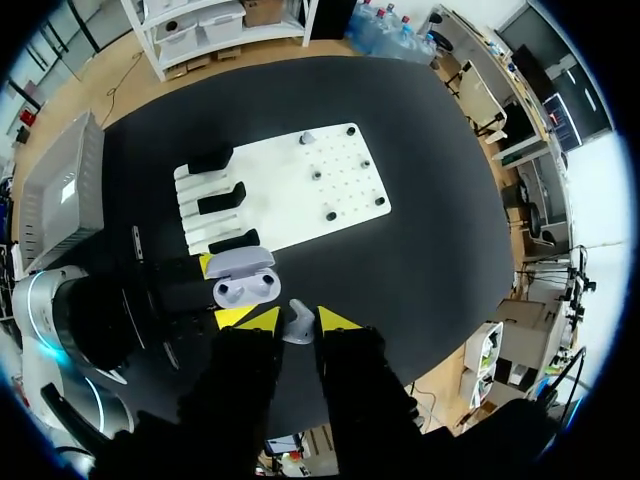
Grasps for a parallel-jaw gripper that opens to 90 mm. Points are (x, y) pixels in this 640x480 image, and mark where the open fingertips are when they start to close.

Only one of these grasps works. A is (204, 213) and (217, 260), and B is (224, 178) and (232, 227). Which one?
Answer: B

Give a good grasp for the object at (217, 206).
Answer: [[221, 188], [228, 218]]

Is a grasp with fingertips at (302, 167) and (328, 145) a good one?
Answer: No

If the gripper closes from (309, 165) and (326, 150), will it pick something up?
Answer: No

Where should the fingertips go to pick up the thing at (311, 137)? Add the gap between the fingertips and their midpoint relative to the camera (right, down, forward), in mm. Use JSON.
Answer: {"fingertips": [[288, 147], [321, 143]], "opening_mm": 50, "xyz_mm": [-2, -128, 288]}

